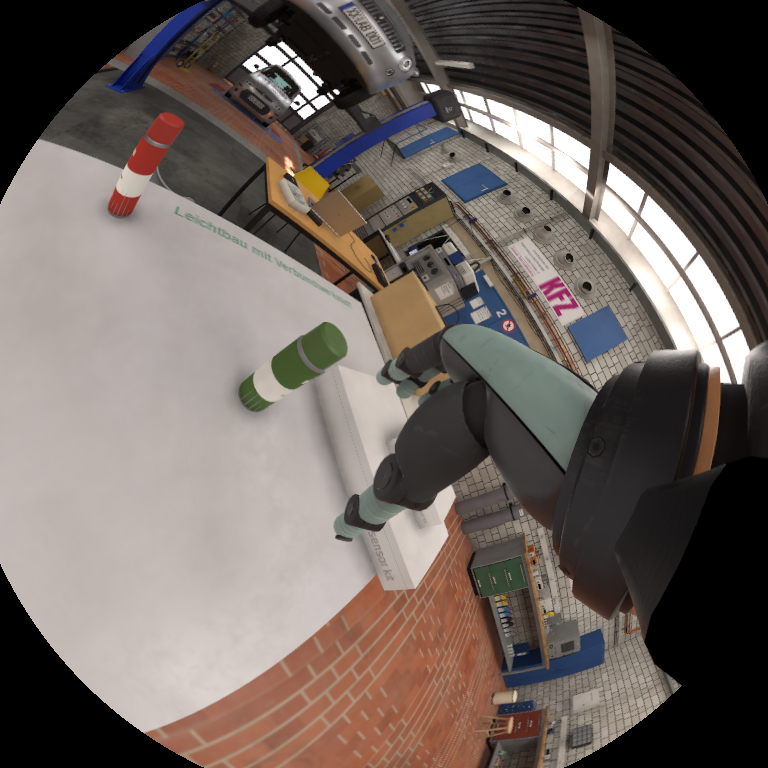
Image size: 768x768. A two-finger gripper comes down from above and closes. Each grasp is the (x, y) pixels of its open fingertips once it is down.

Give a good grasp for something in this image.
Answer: [[304, 326], [334, 371]]

